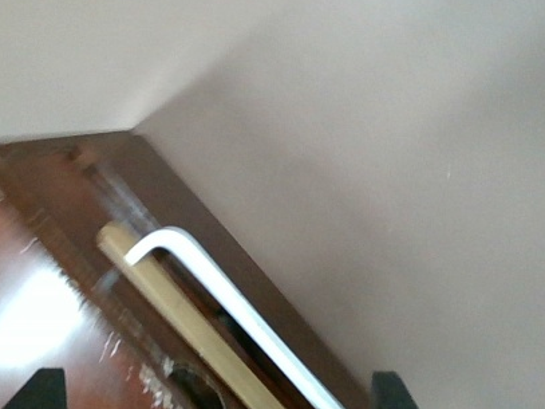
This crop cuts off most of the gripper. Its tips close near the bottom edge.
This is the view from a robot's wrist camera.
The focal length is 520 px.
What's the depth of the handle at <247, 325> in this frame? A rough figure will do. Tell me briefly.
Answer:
Looks like 290 mm.
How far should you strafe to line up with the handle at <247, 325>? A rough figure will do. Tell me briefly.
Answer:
Maybe 8 mm right.
